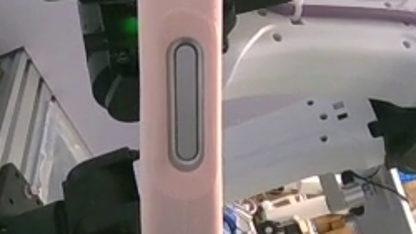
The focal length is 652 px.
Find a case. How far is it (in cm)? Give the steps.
Position in the image: (182, 25)
Opposite edges: (141, 174), (221, 173)
Size in pixels = sqrt((221 - 141)^2 + (174 - 173)^2) = 80 px
Actual size: about 1.2 cm
Distance = focal length * actual size / size in pixels = 652 * 1.2 / 80 = 9.8 cm
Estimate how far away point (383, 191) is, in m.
1.142
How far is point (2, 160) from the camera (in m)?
0.653
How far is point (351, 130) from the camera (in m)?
0.495
